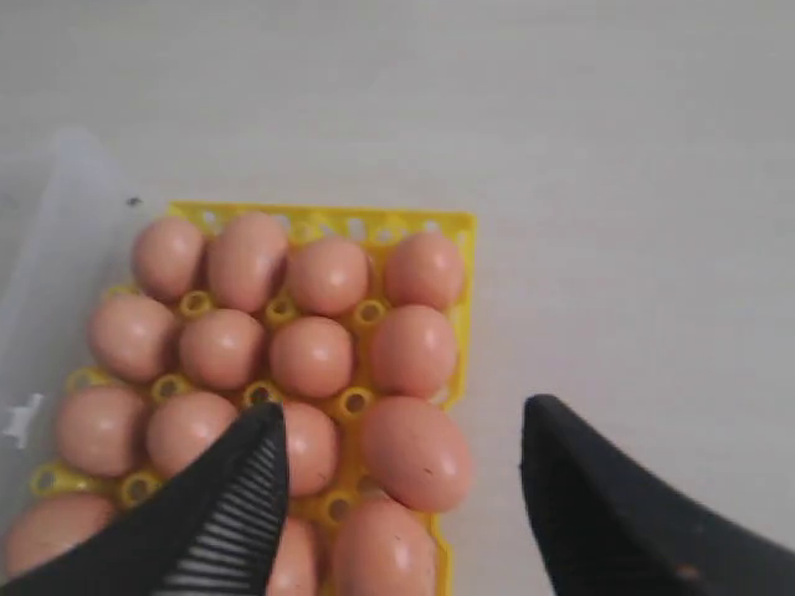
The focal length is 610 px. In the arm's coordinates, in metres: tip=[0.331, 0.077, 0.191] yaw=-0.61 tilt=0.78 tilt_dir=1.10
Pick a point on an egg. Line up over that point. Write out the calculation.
Egg: pixel (413, 348)
Going straight down, the gripper lands at: (435, 498)
Gap right in the image ≈ -0.009 m
Gap up in the image ≈ 0.066 m
Image right, in the arm's axes = (cos(yaw), sin(yaw)) = (cos(-0.61), sin(-0.61)) = (0.820, -0.573)
Image up, in the arm's axes = (-sin(yaw), cos(yaw)) = (0.573, 0.820)
Move = gap right × image right + gap up × image up = -0.009 × (0.820, -0.573) + 0.066 × (0.573, 0.820) = (0.030, 0.059) m
Target = tip + move = (0.331, 0.077) + (0.030, 0.059) = (0.361, 0.136) m
Length of the move = √(0.030² + 0.059²) = 0.066 m
Already lined up (within 0.02 m)? 0.066 ≥ 0.02, so no
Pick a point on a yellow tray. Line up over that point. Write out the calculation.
Yellow tray: pixel (377, 229)
Going straight down, the gripper lands at: (435, 498)
Gap right in the image ≈ -0.033 m
Gap up in the image ≈ 0.148 m
Image right, in the arm's axes = (cos(yaw), sin(yaw)) = (cos(-0.61), sin(-0.61)) = (0.820, -0.573)
Image up, in the arm's axes = (-sin(yaw), cos(yaw)) = (0.573, 0.820)
Move = gap right × image right + gap up × image up = -0.033 × (0.820, -0.573) + 0.148 × (0.573, 0.820) = (0.058, 0.140) m
Target = tip + move = (0.331, 0.077) + (0.058, 0.140) = (0.389, 0.217) m
Length of the move = √(0.058² + 0.140²) = 0.152 m
Already lined up (within 0.02 m)? 0.152 ≥ 0.02, so no
